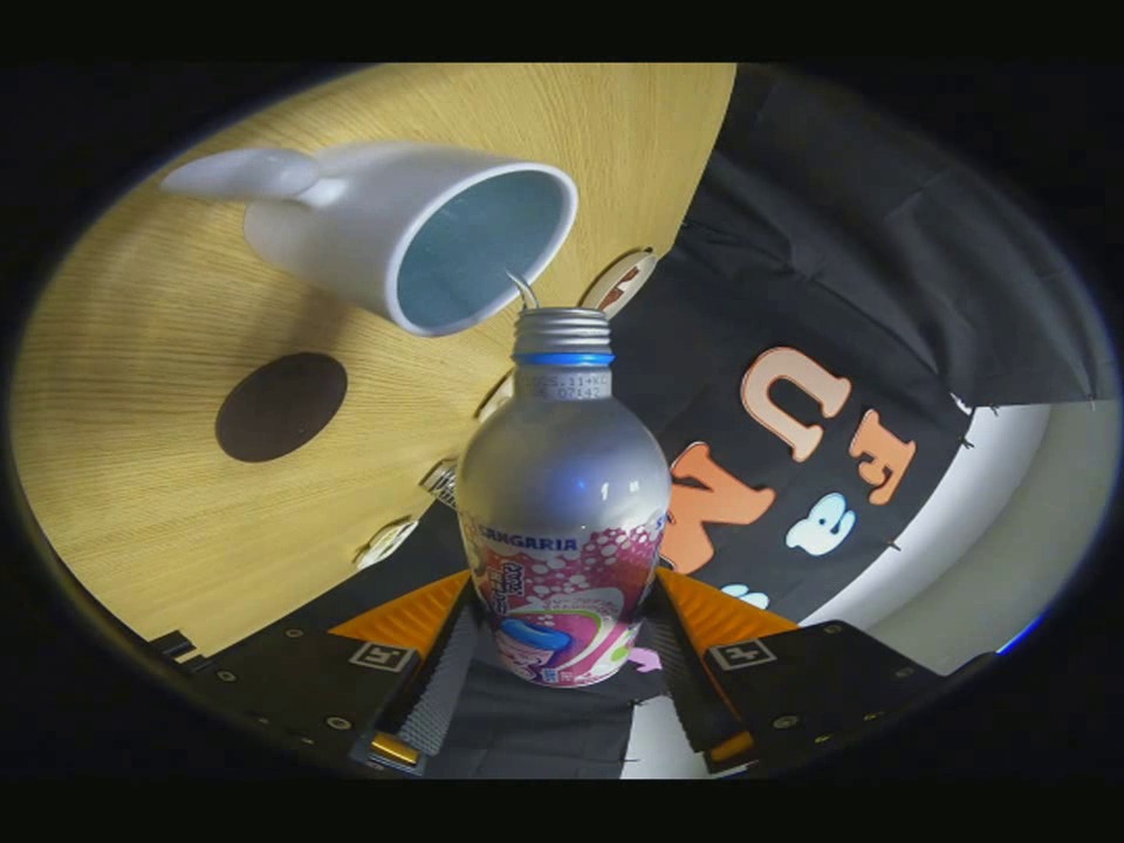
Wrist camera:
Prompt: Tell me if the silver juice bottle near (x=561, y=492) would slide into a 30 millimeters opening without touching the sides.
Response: No.

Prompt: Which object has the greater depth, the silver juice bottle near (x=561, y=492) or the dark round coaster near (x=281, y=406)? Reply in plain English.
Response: The dark round coaster, by depth.

